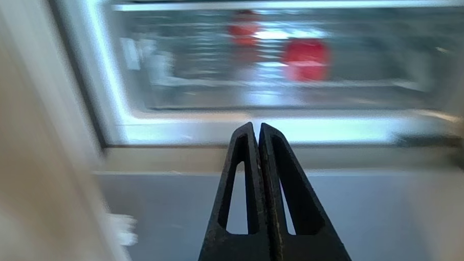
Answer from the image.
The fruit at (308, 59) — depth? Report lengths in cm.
51 cm or so.
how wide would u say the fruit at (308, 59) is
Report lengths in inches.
Something like 3 in.
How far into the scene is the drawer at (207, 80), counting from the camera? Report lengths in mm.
About 516 mm.
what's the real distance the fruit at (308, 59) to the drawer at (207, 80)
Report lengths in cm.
Best guess: 16 cm.
